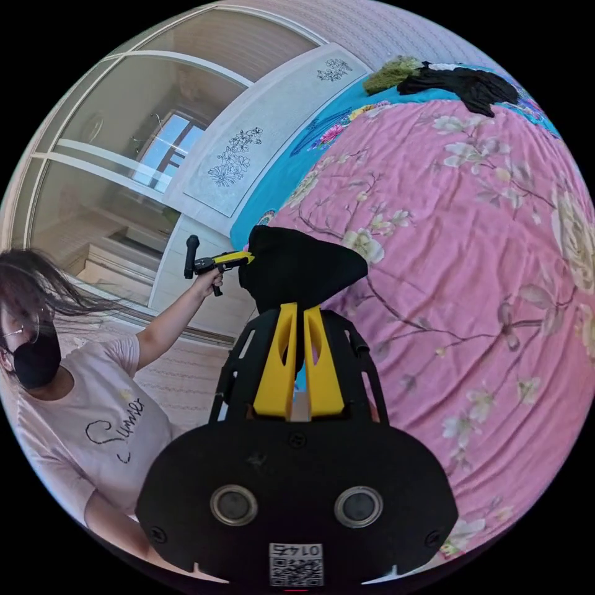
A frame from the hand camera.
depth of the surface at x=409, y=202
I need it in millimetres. 252 millimetres
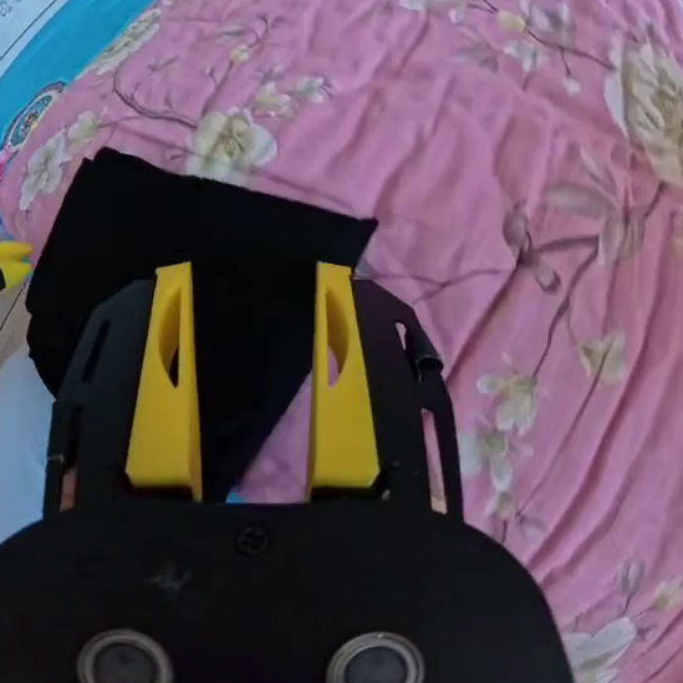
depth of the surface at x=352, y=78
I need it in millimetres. 273 millimetres
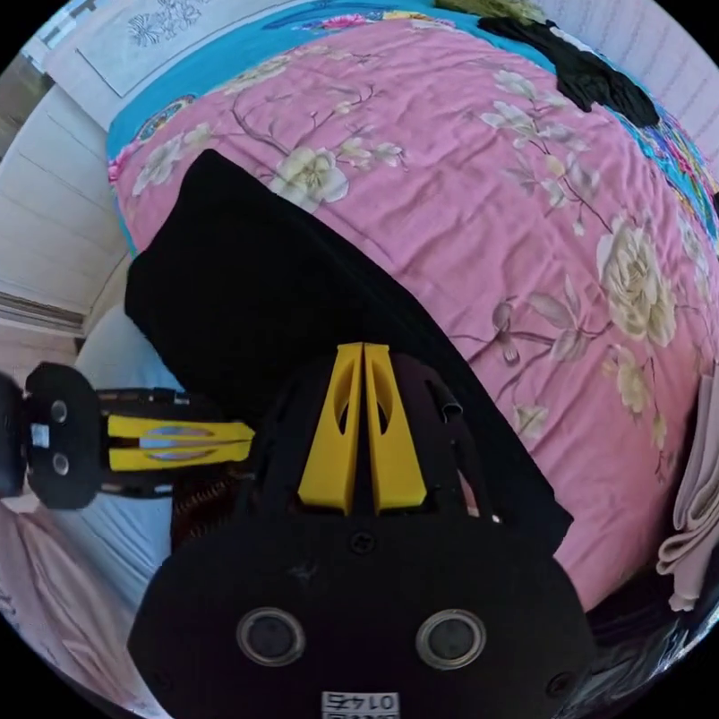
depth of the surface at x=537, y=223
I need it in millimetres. 224 millimetres
